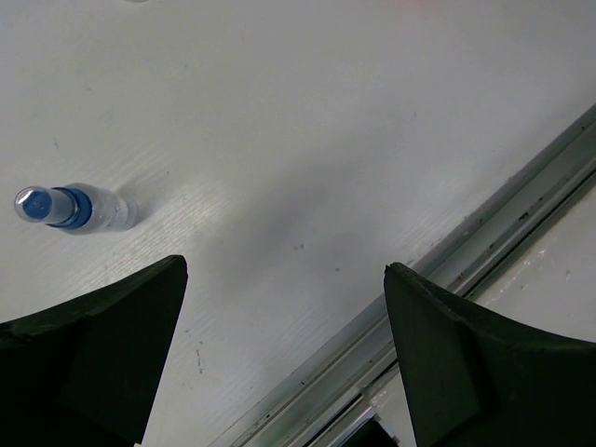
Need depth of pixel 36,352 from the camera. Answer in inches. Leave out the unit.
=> 2.6
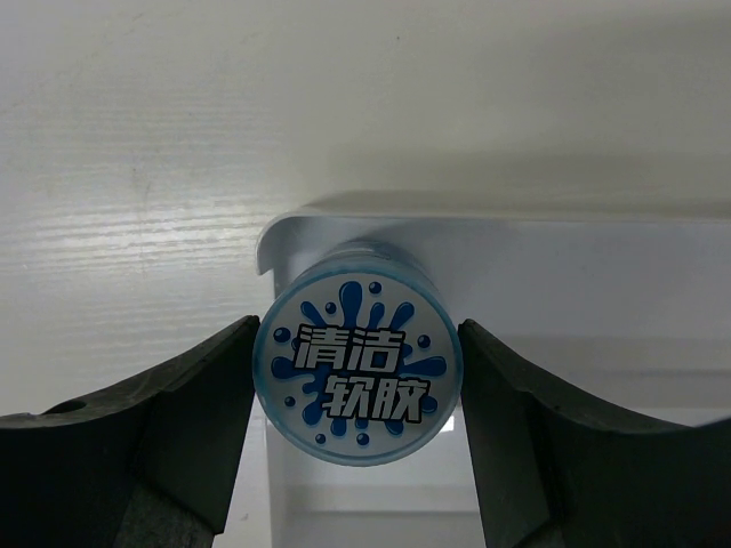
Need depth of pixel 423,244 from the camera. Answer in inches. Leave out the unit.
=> 7.9
